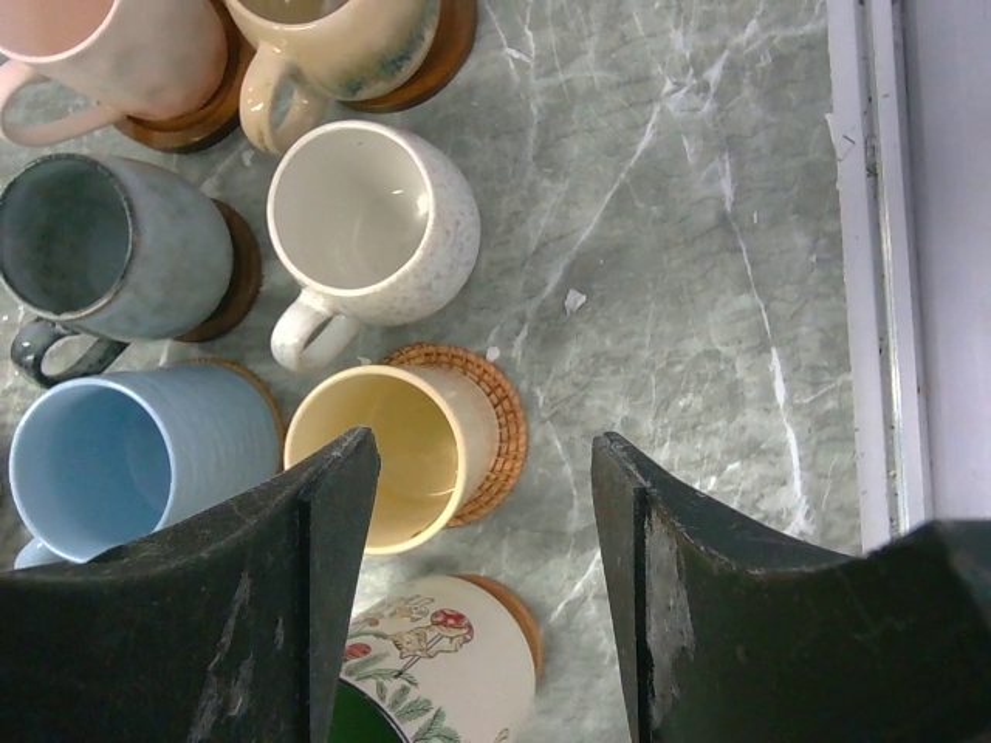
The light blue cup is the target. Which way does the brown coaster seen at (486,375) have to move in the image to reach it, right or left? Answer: Left.
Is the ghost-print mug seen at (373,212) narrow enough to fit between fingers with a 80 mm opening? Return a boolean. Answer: False
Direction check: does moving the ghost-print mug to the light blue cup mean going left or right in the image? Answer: Left.
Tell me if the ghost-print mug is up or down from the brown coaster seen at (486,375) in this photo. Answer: Up.
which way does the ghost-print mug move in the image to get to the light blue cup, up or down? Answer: Down.
